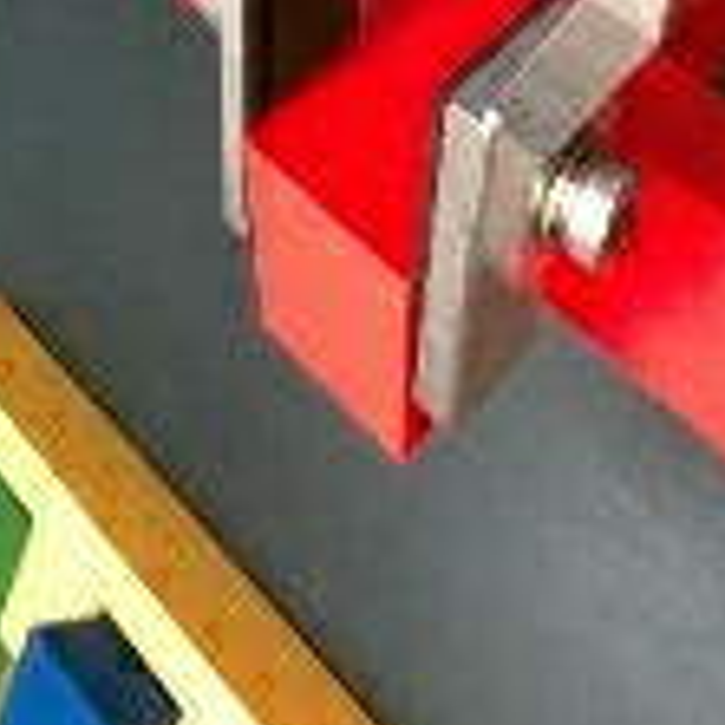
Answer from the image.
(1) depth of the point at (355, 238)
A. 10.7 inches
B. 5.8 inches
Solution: B
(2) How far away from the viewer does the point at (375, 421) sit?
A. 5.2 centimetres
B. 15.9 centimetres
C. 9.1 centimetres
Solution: B
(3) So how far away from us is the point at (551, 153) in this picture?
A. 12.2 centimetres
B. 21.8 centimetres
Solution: A
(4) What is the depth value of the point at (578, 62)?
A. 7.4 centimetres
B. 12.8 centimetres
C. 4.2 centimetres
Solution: B
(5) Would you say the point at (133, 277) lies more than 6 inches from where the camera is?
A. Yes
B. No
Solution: A
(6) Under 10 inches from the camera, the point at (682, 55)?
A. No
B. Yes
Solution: B
